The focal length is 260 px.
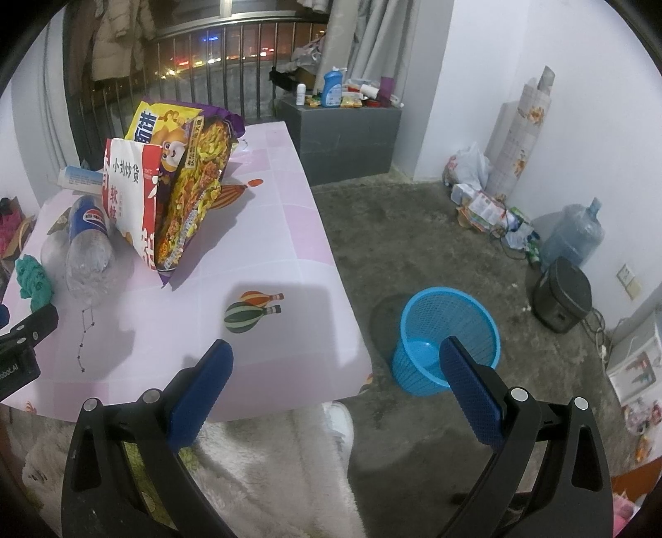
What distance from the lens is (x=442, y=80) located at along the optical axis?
899mm

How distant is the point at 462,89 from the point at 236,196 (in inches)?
52.05

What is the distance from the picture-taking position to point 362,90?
101.2cm

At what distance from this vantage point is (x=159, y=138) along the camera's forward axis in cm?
20.3

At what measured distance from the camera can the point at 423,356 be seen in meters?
0.667

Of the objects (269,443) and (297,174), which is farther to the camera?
(297,174)

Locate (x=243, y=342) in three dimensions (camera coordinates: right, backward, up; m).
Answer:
(-0.075, -0.187, -0.055)

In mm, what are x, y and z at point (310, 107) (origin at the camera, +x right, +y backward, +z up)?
(-117, -925, 714)

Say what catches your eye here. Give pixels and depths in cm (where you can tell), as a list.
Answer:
- water jug (575, 232)
- grey cabinet (344, 137): 106.3 cm
- dark appliance (563, 294)
- blue mesh basket (428, 320)

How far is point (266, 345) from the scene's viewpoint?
0.188 metres

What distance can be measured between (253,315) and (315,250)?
0.315 ft

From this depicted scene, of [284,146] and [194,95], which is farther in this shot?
[194,95]

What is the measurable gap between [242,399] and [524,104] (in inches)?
61.37

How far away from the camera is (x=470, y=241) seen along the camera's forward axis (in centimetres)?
104.9

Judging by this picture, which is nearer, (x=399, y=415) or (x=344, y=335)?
(x=344, y=335)

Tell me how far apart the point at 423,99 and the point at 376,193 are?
22.88 inches

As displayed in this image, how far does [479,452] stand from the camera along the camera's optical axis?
1.616ft

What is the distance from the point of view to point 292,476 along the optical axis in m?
0.159
